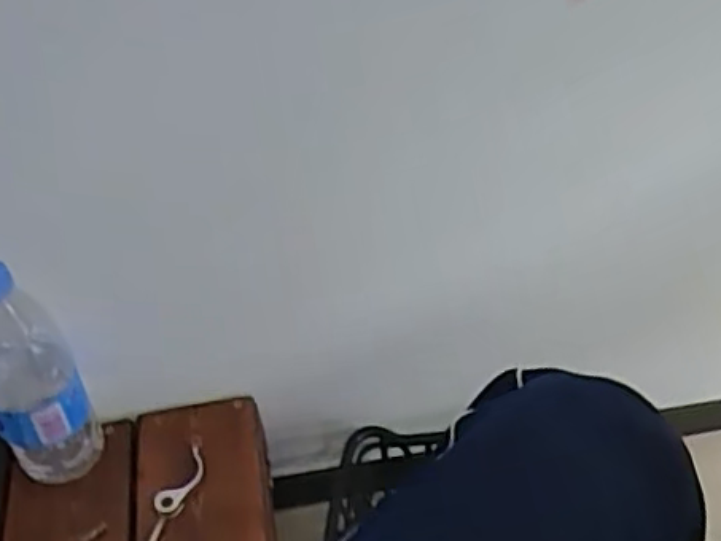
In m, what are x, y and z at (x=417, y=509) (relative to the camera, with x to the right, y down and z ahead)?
(0.025, 0.104, 0.387)

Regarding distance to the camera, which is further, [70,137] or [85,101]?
[70,137]

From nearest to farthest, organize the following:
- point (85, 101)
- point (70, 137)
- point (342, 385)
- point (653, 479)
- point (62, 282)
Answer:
point (653, 479), point (85, 101), point (70, 137), point (62, 282), point (342, 385)

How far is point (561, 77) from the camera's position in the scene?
461mm

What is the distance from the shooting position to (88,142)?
44.9 centimetres

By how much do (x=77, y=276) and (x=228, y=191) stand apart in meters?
0.17

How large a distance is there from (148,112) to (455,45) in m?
0.14

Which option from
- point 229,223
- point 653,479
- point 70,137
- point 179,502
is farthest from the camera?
point 179,502

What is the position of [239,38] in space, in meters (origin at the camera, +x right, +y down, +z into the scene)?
(-0.039, -0.075, 0.290)

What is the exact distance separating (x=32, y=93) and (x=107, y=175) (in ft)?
0.22

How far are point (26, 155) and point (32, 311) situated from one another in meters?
0.19

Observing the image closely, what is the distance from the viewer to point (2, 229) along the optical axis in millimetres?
553

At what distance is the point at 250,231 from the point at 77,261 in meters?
0.12

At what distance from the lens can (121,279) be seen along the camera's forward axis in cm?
59.3

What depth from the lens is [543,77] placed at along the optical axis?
0.46m

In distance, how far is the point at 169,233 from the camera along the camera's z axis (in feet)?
1.76

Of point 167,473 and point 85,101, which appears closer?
point 85,101

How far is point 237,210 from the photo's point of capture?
0.51m

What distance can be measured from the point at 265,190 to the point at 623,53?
206 mm

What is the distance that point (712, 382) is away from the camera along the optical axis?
84.5cm

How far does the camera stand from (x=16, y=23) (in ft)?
1.20

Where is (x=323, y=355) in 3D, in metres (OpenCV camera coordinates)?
(-0.029, 0.068, 0.708)

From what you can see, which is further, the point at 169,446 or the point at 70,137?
the point at 169,446
